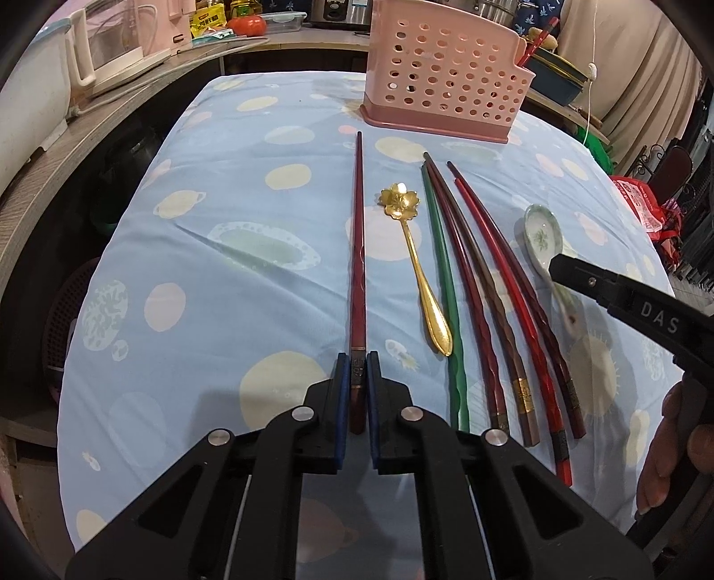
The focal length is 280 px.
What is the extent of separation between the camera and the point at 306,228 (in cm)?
16.6

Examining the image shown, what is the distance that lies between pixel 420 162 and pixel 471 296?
0.13 meters

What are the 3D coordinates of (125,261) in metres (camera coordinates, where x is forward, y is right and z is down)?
(0.141, -0.163, -0.020)

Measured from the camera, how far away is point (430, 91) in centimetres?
21.7

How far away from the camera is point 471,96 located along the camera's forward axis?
0.22 metres

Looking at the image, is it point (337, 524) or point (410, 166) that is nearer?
point (337, 524)

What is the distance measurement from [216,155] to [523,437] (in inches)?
12.15

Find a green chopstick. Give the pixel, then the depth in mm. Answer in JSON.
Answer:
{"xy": [443, 285], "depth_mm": 154}

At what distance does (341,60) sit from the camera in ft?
1.56

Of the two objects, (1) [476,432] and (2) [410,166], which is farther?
(2) [410,166]

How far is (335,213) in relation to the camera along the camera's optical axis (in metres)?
0.17

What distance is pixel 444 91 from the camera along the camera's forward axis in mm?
214

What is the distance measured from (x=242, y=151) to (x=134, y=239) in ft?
0.40

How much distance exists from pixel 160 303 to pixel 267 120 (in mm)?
220

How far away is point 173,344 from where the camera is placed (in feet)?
0.39

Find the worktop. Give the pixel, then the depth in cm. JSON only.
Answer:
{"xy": [214, 285], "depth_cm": 14.0}

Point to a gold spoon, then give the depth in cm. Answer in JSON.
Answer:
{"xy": [417, 272], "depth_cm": 15.7}

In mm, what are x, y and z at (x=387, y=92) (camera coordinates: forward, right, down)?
(219, 29, -195)

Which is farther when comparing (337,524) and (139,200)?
(139,200)

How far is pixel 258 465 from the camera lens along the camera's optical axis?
5.2 cm
